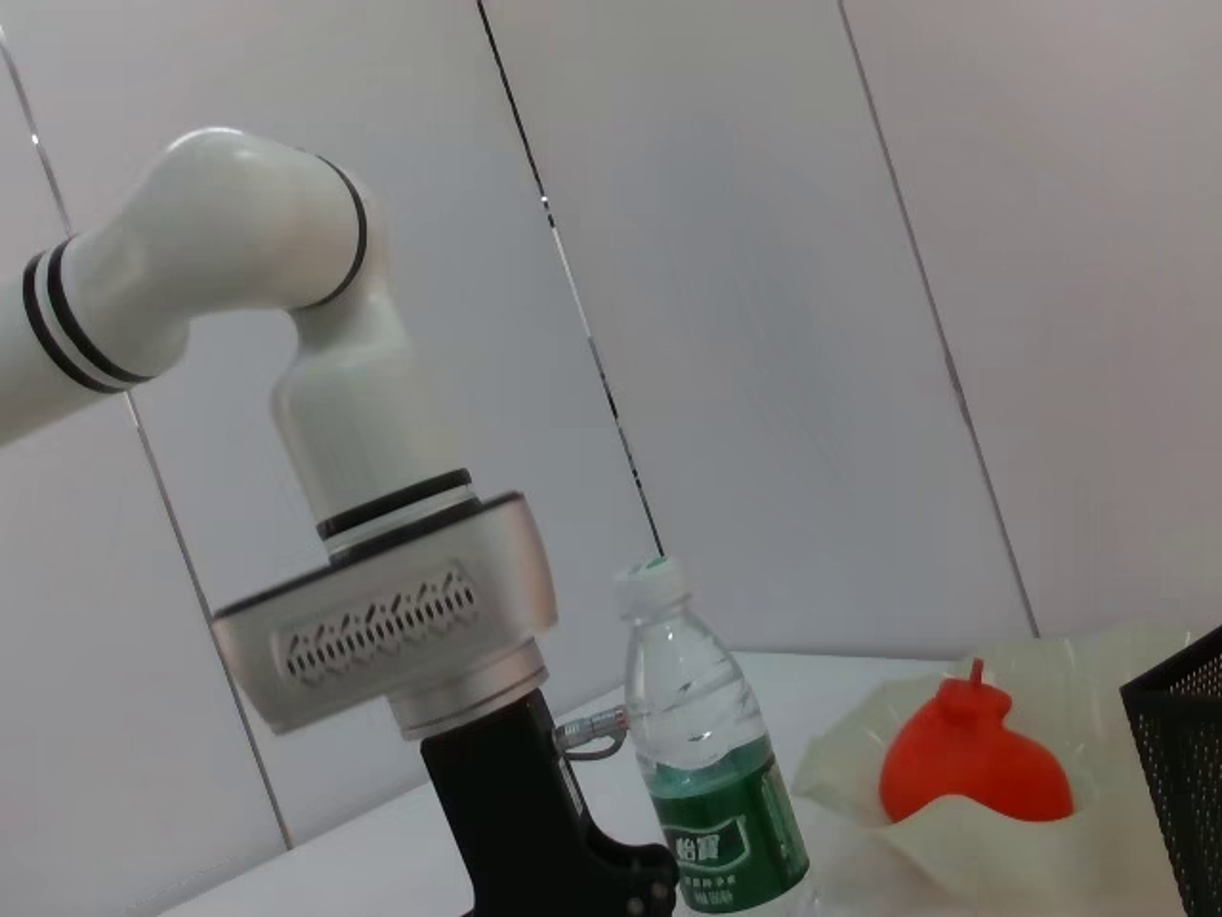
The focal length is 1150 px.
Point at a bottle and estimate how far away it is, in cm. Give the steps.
Pixel: (711, 765)
Endpoints: (637, 756), (760, 715)
Size in pixels = sqrt((760 - 637)^2 + (756 - 715)^2) = 130 px
Actual size ≈ 5.8 cm
Depth = focal length * actual size / size in pixels = 1150 * 5.8 / 130 = 51.3 cm
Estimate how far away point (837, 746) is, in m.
0.594
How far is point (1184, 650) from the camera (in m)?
0.400
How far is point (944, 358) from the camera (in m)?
0.766
